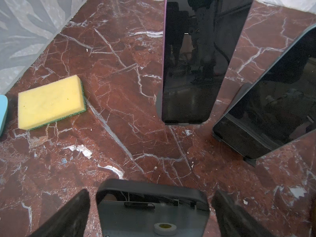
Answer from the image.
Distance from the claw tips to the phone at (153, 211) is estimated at 1.3cm.
